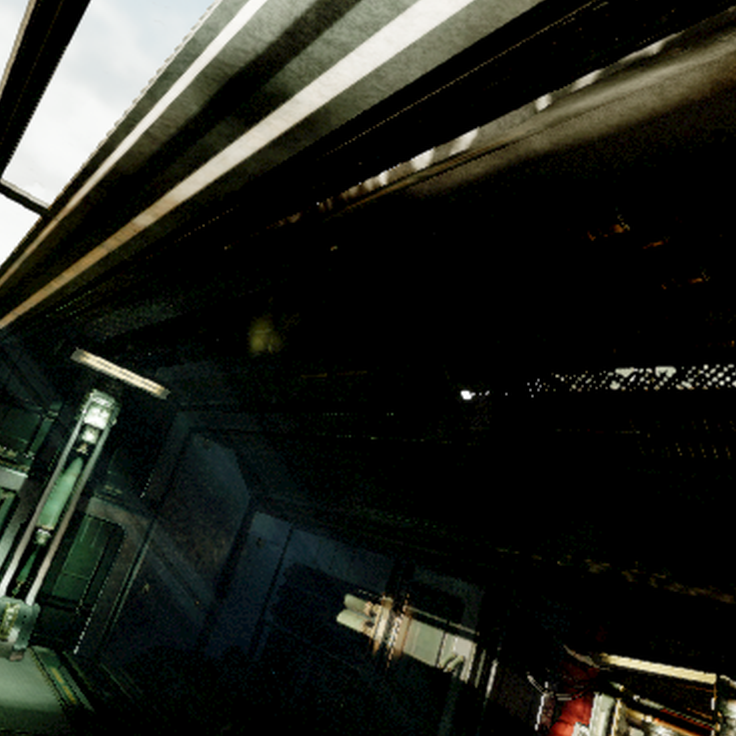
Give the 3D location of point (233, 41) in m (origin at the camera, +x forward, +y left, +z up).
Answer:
(1.99, 0.42, 1.02)

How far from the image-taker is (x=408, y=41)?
1.78 metres

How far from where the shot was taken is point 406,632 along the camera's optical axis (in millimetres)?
9447

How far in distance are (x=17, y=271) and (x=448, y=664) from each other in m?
7.09

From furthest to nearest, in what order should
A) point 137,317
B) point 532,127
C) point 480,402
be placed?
point 137,317 > point 480,402 > point 532,127

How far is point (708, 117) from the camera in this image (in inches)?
111

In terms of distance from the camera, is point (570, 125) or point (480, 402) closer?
point (570, 125)

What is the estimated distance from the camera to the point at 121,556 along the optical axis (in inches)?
426

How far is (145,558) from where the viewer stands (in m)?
11.1

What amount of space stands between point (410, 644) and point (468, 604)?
3.88ft

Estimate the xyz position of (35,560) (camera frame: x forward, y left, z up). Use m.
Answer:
(9.75, 5.13, -2.97)

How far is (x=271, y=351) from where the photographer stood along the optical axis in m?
8.05

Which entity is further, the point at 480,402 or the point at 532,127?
the point at 480,402

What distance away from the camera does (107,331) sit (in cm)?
1042

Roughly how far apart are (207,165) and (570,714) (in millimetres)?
8962

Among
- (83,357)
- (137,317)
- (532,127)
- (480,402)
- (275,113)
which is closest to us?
(275,113)

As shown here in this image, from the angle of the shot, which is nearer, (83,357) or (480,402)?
(480,402)

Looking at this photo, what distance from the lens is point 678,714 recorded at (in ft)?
21.5

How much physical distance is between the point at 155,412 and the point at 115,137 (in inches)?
361

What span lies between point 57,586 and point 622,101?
35.3 ft

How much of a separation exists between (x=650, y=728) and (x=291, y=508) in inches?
276

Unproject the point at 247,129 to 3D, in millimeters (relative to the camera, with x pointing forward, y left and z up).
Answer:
(2406, 457, 896)

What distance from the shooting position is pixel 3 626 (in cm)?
901
